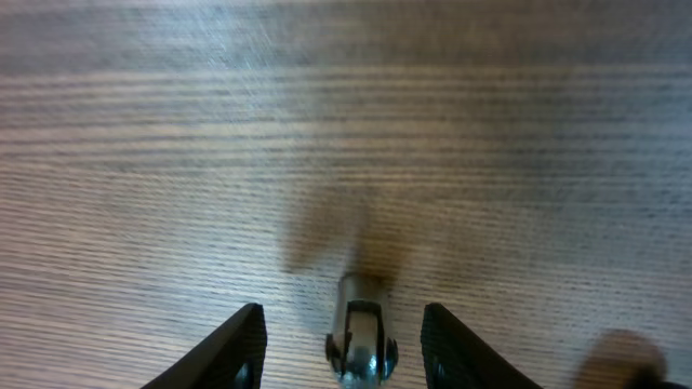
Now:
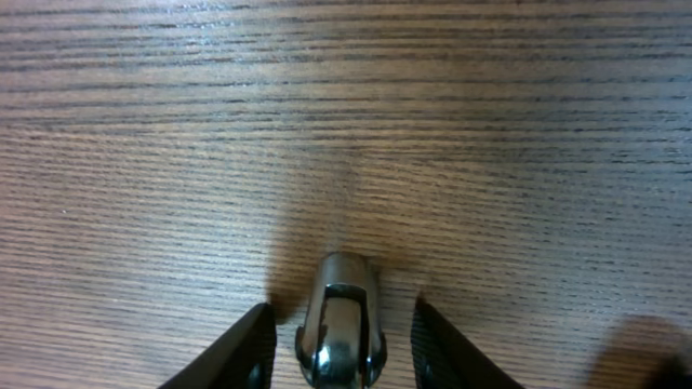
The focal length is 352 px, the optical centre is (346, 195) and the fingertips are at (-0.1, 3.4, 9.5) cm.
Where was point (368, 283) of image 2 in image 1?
[382, 300]
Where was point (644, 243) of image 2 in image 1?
[615, 267]
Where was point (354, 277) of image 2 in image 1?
[370, 294]
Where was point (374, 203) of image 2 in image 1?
[386, 233]
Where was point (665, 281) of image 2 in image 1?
[634, 300]
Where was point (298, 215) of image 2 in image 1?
[323, 242]
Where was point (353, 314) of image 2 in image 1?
[371, 324]
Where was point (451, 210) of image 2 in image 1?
[450, 238]
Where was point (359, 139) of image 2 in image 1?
[375, 181]
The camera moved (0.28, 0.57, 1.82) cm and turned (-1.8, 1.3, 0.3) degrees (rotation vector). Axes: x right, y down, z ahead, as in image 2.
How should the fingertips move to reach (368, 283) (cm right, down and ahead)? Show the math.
Match in image 1: (382, 300)
Lens distortion: small
Without the rotation = (382, 300) rotated by (1.8, -1.3, -0.3) degrees = (374, 288)
Shift in x = 374 − 368 = 6 px, too small to triangulate
Depth by eye ≈ 8.2 cm
Right of the camera = (x − centre x) × depth ÷ focal length = (368 − 346) × 8.2 ÷ 352 = 0.5 cm
Down from the camera = (y − centre y) × depth ÷ focal length = (283 − 195) × 8.2 ÷ 352 = 2.0 cm
Offset = (right, down, depth) − fingertips = (0.5, 2.0, 8.2) − (-0.1, 3.4, 9.5) = (0.6, -1.4, -1.3) cm
Would closing now pinch that exact spot? maybe
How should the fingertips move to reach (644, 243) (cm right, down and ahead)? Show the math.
Match in image 1: (615, 267)
Lens distortion: small
Without the rotation = (615, 267) rotated by (1.8, -1.3, -0.3) degrees = (601, 253)
Shift in x = 601 − 644 = -43 px
Pixels from centre = 601 − 346 = 255 px
Depth = (focal length × move right − pixels from centre × move ahead) ÷ shift = (352 × 0.28 − 255 × 1.82) ÷ (-43) = (98.56 − 464.1) ÷ (-43) = -365.54 ÷ (-43) = 8.5 cm
Right of the camera = (x − centre x) × depth ÷ focal length = (644 − 346) × 8.5 ÷ 352 = 7.2 cm
Down from the camera = (y − centre y) × depth ÷ focal length = (243 − 195) × 8.5 ÷ 352 = 1.2 cm
Offset = (right, down, depth) − fingertips = (7.2, 1.2, 8.5) − (-0.1, 3.4, 9.5) = (7.3, -2.2, -1.0) cm
Would closing now pinch that exact spot? no
